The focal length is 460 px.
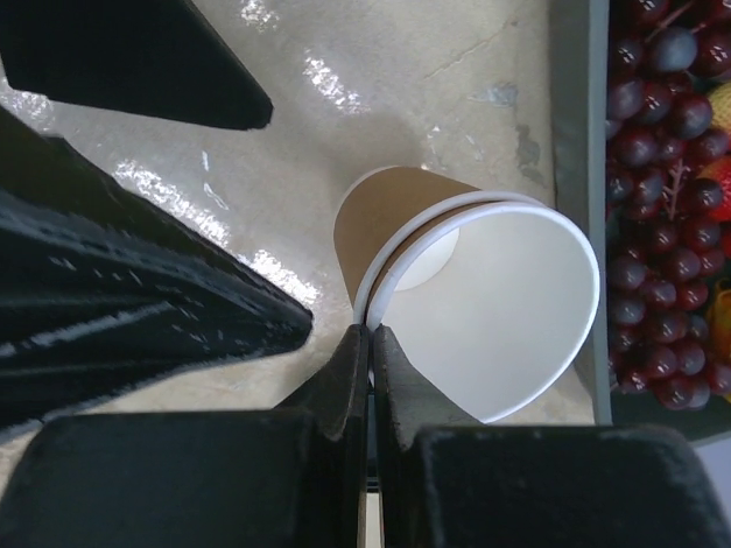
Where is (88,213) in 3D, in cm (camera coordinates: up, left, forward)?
(0.8, 3.6, 6.0)

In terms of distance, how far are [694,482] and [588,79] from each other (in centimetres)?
19.8

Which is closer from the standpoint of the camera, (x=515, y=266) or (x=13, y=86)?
(x=13, y=86)

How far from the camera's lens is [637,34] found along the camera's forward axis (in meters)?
0.195

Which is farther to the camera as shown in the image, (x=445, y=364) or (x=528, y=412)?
(x=528, y=412)

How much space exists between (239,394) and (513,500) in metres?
0.292

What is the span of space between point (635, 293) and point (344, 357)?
0.218 meters

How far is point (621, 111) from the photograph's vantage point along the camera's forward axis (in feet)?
0.643

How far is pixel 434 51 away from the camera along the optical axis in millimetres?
232

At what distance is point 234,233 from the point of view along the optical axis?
0.254 metres

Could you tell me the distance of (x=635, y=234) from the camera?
0.270 metres

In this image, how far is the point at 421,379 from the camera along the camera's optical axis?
3.82 inches

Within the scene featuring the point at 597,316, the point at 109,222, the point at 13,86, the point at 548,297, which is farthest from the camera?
the point at 597,316

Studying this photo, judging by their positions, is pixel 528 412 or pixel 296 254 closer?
pixel 296 254

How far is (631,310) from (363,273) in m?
0.183

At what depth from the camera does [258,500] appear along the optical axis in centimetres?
3.0

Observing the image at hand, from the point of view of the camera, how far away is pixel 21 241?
63 millimetres

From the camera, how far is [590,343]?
26.0cm

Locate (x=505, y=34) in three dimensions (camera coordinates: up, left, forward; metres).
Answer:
(0.124, -0.072, 0.234)

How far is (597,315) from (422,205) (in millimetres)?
148

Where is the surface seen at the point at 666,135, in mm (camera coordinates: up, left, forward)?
(66, -144, 214)

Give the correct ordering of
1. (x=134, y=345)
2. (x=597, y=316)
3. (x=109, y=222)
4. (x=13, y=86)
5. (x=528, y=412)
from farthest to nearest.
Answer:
(x=528, y=412), (x=597, y=316), (x=13, y=86), (x=134, y=345), (x=109, y=222)
